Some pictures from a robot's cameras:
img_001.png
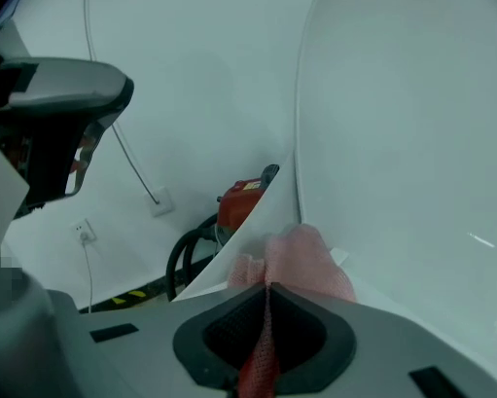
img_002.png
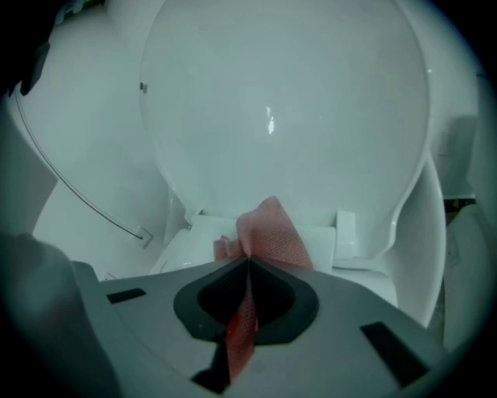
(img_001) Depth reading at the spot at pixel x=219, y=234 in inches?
That's 15.8 inches.
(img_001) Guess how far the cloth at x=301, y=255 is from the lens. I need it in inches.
4.5 inches.
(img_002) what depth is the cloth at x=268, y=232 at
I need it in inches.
The cloth at x=268, y=232 sits about 4.7 inches away.
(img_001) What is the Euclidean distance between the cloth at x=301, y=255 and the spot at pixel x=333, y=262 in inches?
roughly 1.1 inches
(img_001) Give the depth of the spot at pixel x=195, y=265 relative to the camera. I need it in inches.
It's roughly 24.5 inches from the lens.
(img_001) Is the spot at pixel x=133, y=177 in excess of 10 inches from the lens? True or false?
True.
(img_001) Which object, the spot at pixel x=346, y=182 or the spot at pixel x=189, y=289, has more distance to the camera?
The spot at pixel x=189, y=289 lies farther out.
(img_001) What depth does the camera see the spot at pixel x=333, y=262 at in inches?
Roughly 4.1 inches from the viewpoint.
